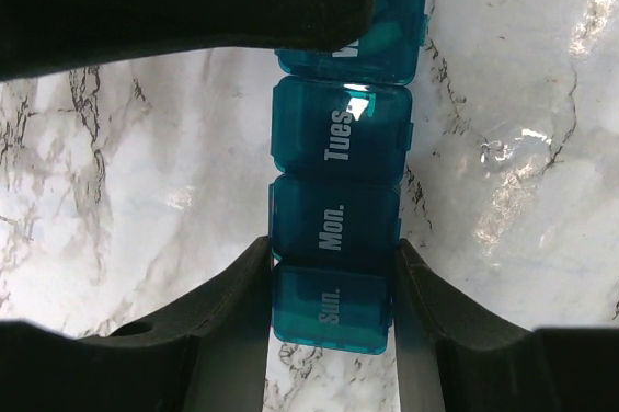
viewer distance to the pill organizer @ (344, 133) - 12.3 cm.
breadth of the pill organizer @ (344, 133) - 2.7 cm.
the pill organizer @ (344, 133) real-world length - 4.1 cm.
